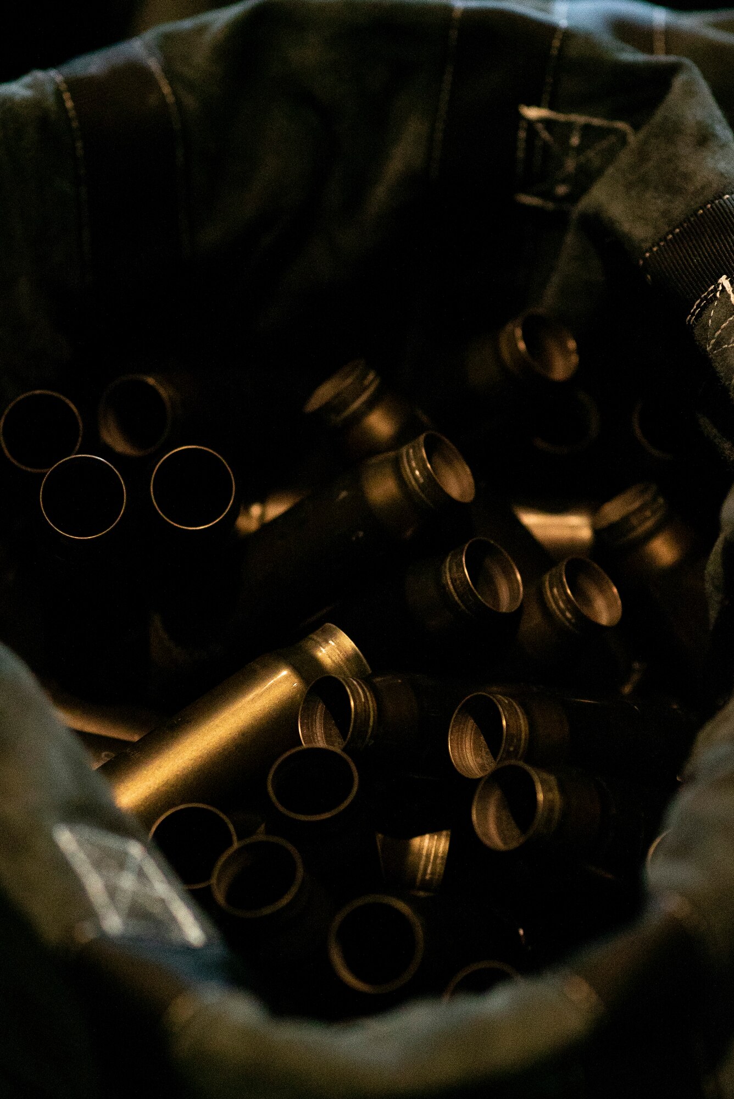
Prompt: Judging by depth only, is the shiny brass cylinder at <227, 730> nearer to the viewer than the circular casing opening at <376, 944>? Yes or no?
Response: no

Prompt: Quick one: depth of the metal tube at <340, 535>? Roughly is fine.
Response: 0.45 m

Prompt: what is distance of the black nylon webbing strap at <126, 170> to the camera
Roughly is fine.
Response: 0.47 m

Prompt: The surface at <389, 148> is how far from the camera? Roughly is fine.
Response: 0.50 m

Prompt: In this picture, how far from the camera is the surface at <217, 188>? Roughly is fine.
Response: 0.49 m

Prompt: How far from the metal tube at <340, 535> is the black nylon webbing strap at <126, 170>? Roughly is fine.
Response: 0.16 m

Prompt: What's the length of the vector from the shiny brass cylinder at <227, 730> to the circular casing opening at <376, 944>? Roughly is fine.
Response: 0.09 m

